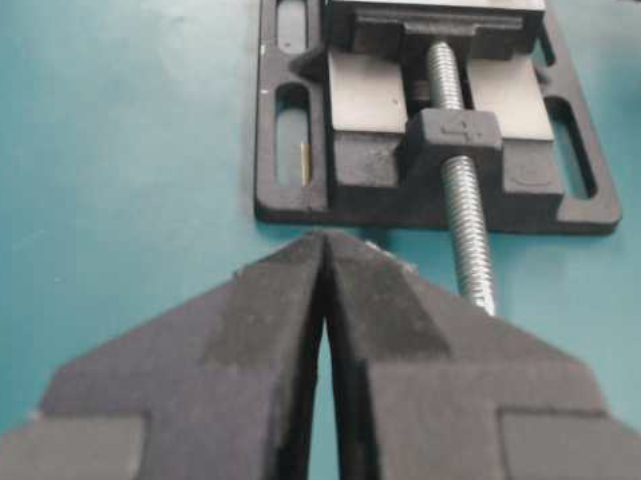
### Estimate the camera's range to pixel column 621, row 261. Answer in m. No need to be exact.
0.38 m.

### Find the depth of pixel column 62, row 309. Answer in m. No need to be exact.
0.33 m.

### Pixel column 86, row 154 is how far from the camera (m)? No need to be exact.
Approximately 0.39 m.

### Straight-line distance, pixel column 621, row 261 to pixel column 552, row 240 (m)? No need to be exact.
I'd say 0.03 m.

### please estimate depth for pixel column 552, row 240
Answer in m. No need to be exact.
It's 0.38 m away.

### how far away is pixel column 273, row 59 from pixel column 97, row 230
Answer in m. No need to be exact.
approx 0.13 m

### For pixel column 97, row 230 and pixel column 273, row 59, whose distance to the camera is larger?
It would be pixel column 273, row 59.

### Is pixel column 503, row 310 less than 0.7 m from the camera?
yes

